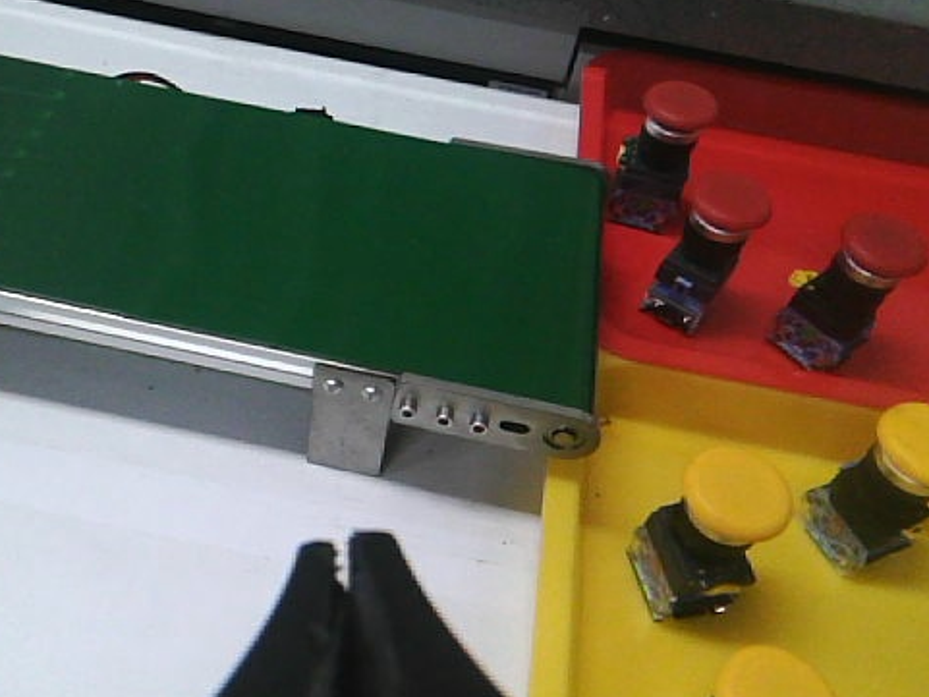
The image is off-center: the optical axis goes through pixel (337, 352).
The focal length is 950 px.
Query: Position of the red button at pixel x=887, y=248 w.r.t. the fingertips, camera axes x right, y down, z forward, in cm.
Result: (23.8, -7.8, 30.4)
